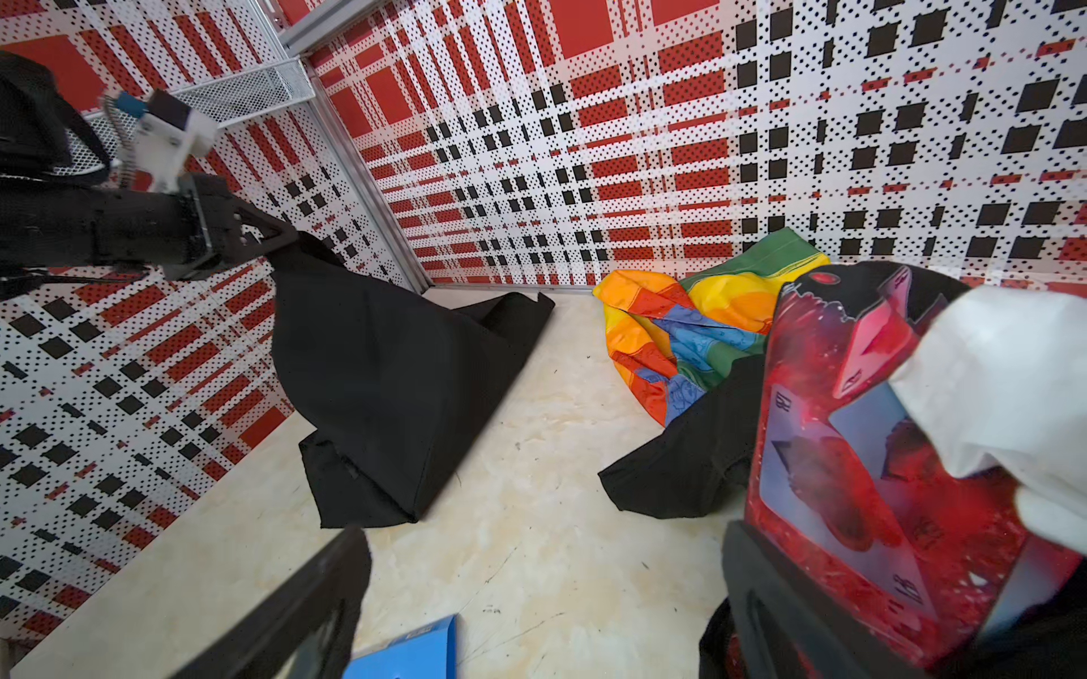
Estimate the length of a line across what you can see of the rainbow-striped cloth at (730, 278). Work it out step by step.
Real size ≈ 27.2 cm
Edges: (616, 366), (792, 232)
Size in pixels = √((792 - 616)² + (366 - 232)²) = 221 px
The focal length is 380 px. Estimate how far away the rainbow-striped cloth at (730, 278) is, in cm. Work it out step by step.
Distance = focal length · real size / size in pixels = 380 · 27.2 / 221 = 46.8 cm
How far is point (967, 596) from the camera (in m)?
0.127
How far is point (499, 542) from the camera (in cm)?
35.5
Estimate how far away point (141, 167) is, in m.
0.317
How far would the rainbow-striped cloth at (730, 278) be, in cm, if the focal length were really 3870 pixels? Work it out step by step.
Distance = focal length · real size / size in pixels = 3870 · 27.2 / 221 = 476.3 cm
